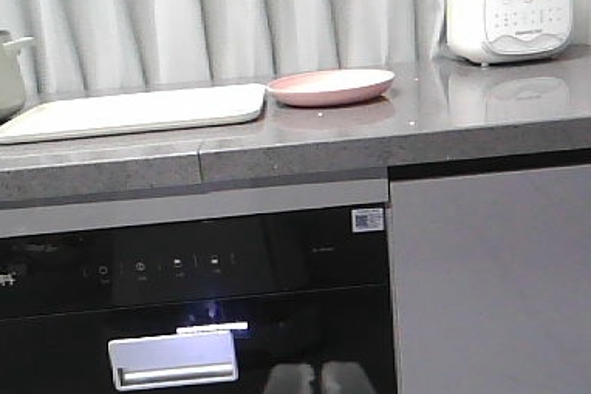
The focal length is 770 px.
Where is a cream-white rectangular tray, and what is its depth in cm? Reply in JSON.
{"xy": [217, 105], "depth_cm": 117.3}
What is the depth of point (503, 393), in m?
1.058
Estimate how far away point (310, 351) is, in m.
1.035
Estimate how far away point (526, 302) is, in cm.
101.0
